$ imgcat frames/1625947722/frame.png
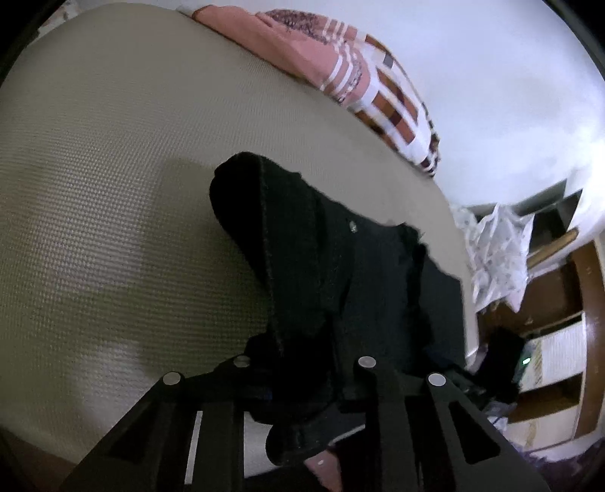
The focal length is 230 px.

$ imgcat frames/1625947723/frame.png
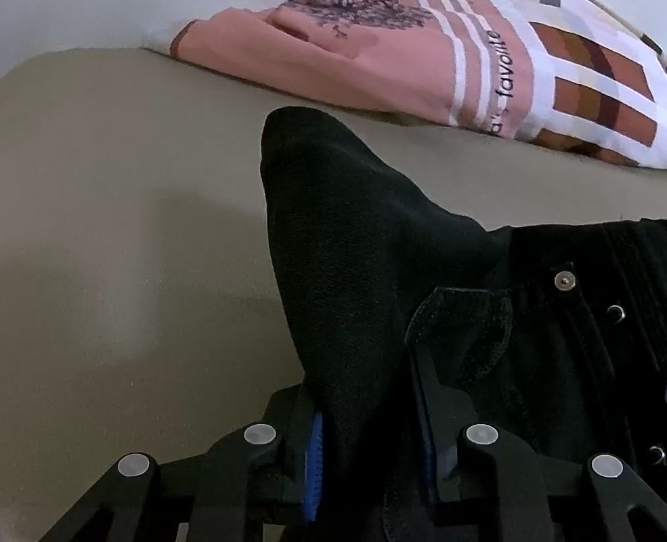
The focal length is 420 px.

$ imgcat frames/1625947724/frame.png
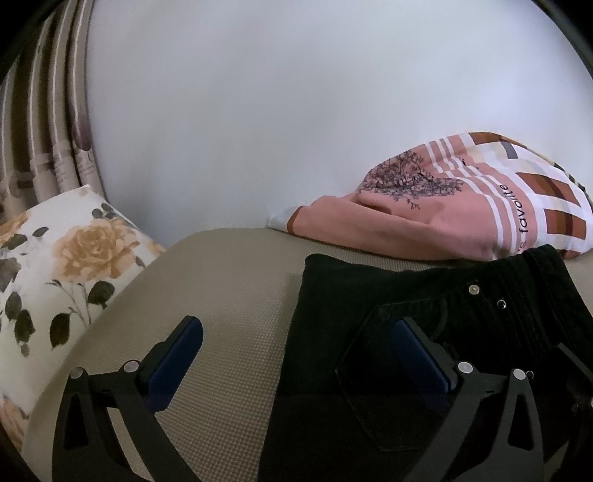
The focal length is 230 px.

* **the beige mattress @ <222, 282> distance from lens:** 10.7 inches
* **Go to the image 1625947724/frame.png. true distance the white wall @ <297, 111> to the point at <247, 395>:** 17.2 inches
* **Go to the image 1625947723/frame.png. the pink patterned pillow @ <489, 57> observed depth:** 12.0 inches
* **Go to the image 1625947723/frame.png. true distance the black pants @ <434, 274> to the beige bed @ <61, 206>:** 10.1 inches
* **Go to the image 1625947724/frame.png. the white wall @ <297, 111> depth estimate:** 14.6 inches
